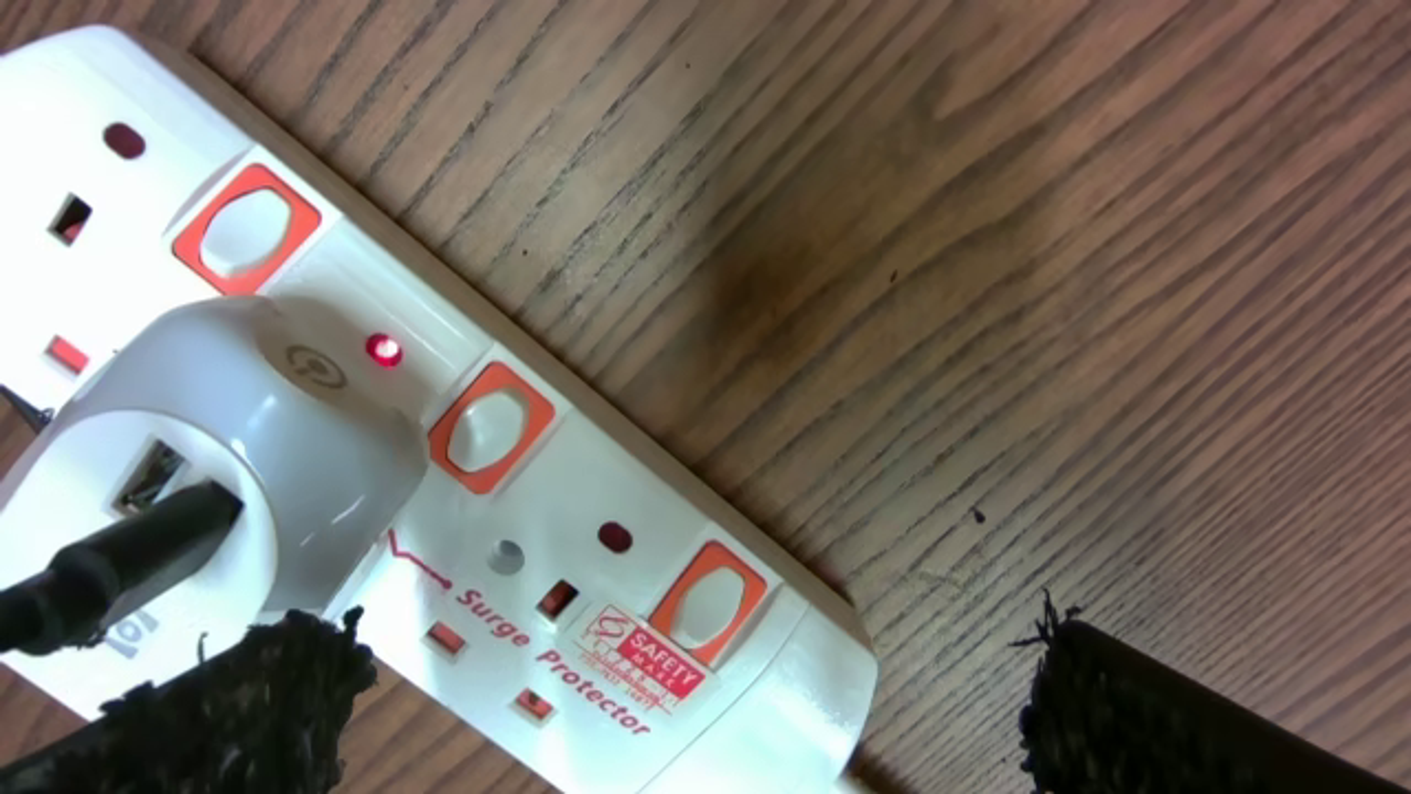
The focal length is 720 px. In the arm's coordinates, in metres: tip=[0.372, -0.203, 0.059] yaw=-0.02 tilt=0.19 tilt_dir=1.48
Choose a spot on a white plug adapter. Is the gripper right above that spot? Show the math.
White plug adapter: pixel (243, 442)
Going straight down, the gripper lands at: (696, 511)
Offset right in the picture ≈ -0.063 m
Offset up in the picture ≈ 0.027 m
Picture right, in the arm's axes = (cos(yaw), sin(yaw)) = (cos(-0.02), sin(-0.02)) = (1.000, -0.020)
Picture up, in the arm's axes = (-sin(yaw), cos(yaw)) = (0.020, 1.000)
Move = offset right * picture right + offset up * picture up = -0.063 * (1.000, -0.020) + 0.027 * (0.020, 1.000) = (-0.062, 0.028) m
Goal = tip + move = (0.372, -0.203) + (-0.062, 0.028) = (0.310, -0.175) m
Distance to move = sqrt((-0.062)^2 + 0.028^2) = 0.068 m
Lined up (within 0.02 m)? 0.068 >= 0.02, so no
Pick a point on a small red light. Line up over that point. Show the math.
Small red light: pixel (386, 349)
Going straight down, the gripper lands at: (696, 511)
Offset right in the picture ≈ -0.057 m
Offset up in the picture ≈ 0.034 m
Picture right, in the arm's axes = (cos(yaw), sin(yaw)) = (cos(-0.02), sin(-0.02)) = (1.000, -0.020)
Picture up, in the arm's axes = (-sin(yaw), cos(yaw)) = (0.020, 1.000)
Move = offset right * picture right + offset up * picture up = -0.057 * (1.000, -0.020) + 0.034 * (0.020, 1.000) = (-0.056, 0.035) m
Goal = tip + move = (0.372, -0.203) + (-0.056, 0.035) = (0.316, -0.168) m
Distance to move = sqrt((-0.056)^2 + 0.035^2) = 0.066 m
Lined up before the move (within 0.02 m)? 0.066 >= 0.02, so no
